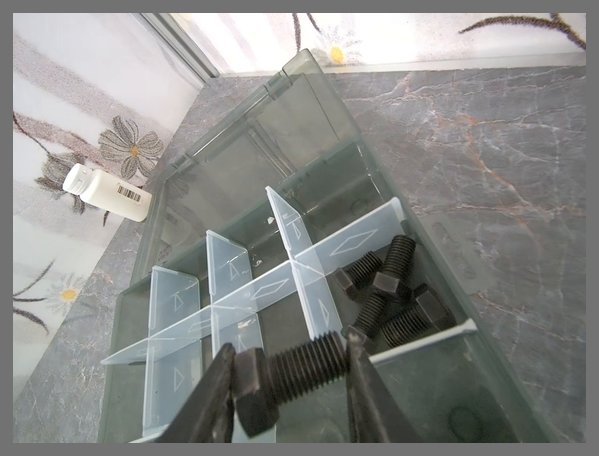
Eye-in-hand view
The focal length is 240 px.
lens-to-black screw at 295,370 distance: 3.3 inches.
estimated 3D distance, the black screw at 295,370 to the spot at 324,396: 4.4 inches.
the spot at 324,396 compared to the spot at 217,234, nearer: The spot at 324,396.
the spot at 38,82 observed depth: 13.4 inches.
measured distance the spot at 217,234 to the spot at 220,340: 3.4 inches.
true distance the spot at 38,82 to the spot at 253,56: 12.7 inches.
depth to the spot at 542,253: 5.8 inches.
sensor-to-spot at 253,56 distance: 15.5 inches.
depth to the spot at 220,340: 6.6 inches.
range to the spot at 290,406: 7.2 inches.
